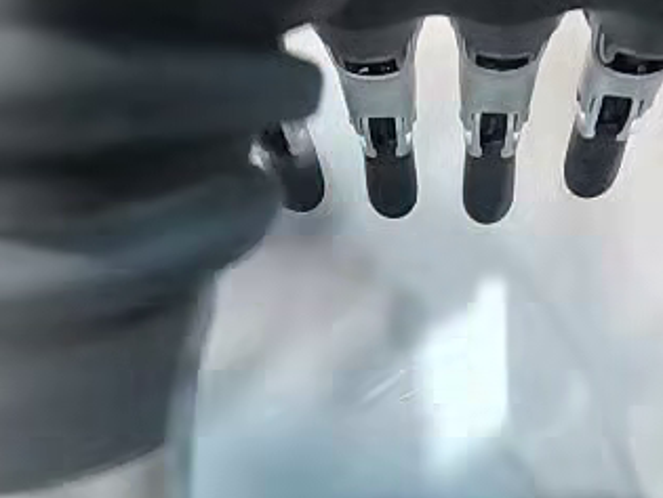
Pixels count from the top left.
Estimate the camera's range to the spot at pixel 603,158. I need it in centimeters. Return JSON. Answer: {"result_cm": 16.0}
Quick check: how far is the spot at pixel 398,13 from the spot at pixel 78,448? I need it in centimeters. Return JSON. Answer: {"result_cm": 6.0}
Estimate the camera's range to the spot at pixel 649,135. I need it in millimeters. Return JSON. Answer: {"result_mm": 581}
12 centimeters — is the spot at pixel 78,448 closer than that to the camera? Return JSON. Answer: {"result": true}
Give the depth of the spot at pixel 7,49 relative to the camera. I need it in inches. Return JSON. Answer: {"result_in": 1.8}
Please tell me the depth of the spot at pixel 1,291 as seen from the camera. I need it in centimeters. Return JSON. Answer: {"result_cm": 4.9}
